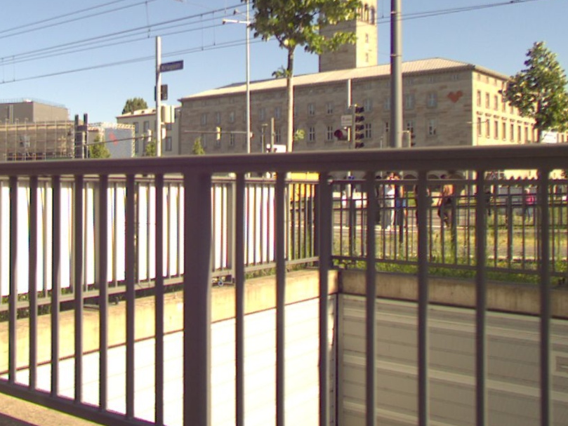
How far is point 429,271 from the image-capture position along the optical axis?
25.7 feet

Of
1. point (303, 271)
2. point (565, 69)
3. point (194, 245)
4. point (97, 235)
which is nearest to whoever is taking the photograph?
point (97, 235)

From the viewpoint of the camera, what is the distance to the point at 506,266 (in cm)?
827

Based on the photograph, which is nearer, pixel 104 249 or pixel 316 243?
pixel 104 249

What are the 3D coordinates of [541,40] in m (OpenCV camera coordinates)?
(7.69, -5.17, 23.11)

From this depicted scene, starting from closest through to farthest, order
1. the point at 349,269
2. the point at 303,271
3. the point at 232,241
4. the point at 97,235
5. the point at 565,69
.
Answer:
the point at 97,235, the point at 232,241, the point at 303,271, the point at 349,269, the point at 565,69

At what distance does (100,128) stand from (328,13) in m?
69.6

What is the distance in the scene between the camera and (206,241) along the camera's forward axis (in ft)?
20.7

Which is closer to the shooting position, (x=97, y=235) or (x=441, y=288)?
(x=97, y=235)

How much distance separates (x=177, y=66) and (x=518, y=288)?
379 inches

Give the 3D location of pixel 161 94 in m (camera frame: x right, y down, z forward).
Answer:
(-2.77, -2.60, 15.55)

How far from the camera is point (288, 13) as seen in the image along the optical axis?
32.1 feet

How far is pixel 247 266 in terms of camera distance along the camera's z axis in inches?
267

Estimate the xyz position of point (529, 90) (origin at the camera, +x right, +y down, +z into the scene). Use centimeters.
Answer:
(727, -363, 2294)

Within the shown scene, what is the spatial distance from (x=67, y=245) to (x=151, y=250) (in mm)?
932

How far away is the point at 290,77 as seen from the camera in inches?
389

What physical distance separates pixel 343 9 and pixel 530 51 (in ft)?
49.8

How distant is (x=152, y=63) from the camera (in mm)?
15281

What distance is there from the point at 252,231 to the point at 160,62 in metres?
9.34

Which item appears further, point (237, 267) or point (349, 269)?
point (349, 269)

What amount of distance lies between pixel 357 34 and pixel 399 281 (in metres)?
3.63

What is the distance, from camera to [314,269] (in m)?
7.84

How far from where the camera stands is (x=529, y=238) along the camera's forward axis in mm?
19074
